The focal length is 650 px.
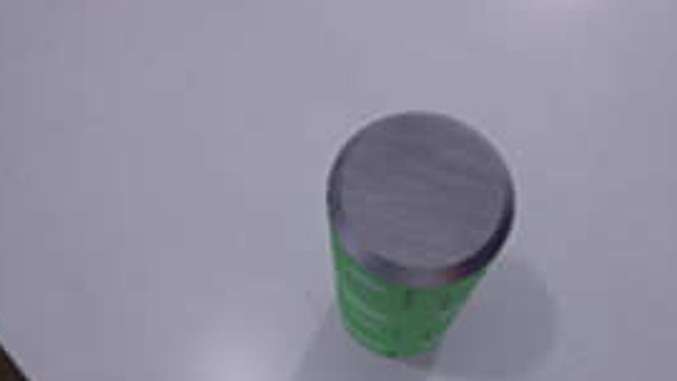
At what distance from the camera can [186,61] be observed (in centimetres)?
35.3

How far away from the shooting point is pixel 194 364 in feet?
0.950

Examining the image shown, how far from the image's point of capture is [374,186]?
17.6 cm

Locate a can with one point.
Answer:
(414, 226)

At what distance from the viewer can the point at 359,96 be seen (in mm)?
342

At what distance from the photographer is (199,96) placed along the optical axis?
0.344m

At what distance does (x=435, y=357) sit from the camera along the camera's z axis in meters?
0.288
